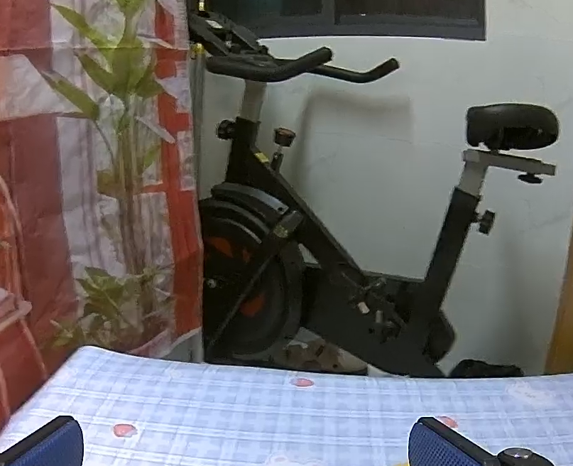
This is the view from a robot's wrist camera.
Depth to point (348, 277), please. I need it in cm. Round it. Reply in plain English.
The distance between the lens and point (348, 277) is 108 cm.
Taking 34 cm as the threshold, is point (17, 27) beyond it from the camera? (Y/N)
Y
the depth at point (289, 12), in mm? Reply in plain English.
The depth of point (289, 12) is 1656 mm.
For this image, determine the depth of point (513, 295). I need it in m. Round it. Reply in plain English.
In camera coordinates, point (513, 295) has a depth of 1.34 m.
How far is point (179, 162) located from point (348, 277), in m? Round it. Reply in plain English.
The estimated distance from point (348, 277) to point (179, 162) is 0.48 m.
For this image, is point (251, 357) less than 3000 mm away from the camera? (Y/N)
Y
